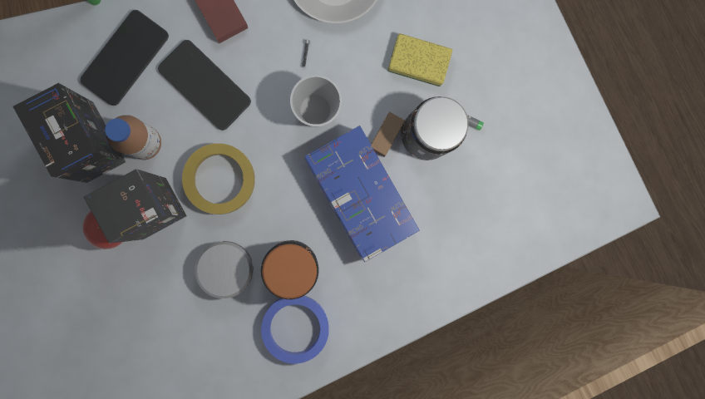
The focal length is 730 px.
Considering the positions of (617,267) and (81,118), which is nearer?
(81,118)

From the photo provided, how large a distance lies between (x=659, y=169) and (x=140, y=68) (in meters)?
1.45

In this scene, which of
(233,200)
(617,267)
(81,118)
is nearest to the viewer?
(81,118)

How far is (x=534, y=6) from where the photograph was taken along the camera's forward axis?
1.16 m

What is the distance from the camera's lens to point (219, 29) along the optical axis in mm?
1105

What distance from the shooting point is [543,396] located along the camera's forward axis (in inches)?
41.72

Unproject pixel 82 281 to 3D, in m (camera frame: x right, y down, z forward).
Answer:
(-0.410, 0.124, 1.107)

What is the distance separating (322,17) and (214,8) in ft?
0.54

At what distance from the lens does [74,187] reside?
3.644ft

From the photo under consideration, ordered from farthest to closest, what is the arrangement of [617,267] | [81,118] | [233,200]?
1. [617,267]
2. [233,200]
3. [81,118]

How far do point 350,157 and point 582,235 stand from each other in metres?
0.40

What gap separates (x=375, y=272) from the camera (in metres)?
1.14

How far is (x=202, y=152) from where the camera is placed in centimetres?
110.0

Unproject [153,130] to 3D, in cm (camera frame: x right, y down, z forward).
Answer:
(-29.6, -10.3, 108.3)

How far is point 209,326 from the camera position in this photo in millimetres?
1117

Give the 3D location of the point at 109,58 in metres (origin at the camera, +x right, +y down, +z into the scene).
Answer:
(-0.371, -0.215, 1.111)

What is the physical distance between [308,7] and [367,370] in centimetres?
92.5

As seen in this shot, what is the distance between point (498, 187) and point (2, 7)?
0.81 meters

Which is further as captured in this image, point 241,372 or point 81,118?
point 241,372

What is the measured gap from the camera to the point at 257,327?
112.2 cm

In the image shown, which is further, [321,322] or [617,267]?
[617,267]

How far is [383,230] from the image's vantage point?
42.24 inches

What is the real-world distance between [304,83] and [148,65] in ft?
0.84
